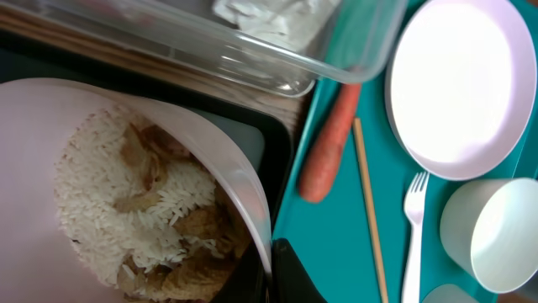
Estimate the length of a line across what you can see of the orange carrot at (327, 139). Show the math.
True size ~ 2.3 cm
Endpoints: (318, 136), (343, 146)
Size in the image = sqrt((343 - 318)**2 + (146 - 136)**2) = 27 px
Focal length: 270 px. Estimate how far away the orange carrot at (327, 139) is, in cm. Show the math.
Depth = focal length * true size / size in the image = 270 * 2.3 / 27 = 23.0 cm
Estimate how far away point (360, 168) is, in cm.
27.1
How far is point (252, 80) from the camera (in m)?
0.224
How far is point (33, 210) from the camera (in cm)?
10.9
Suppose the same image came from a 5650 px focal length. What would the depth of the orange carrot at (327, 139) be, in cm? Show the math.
Depth = focal length * true size / size in the image = 5650 * 2.3 / 27 = 481.3 cm
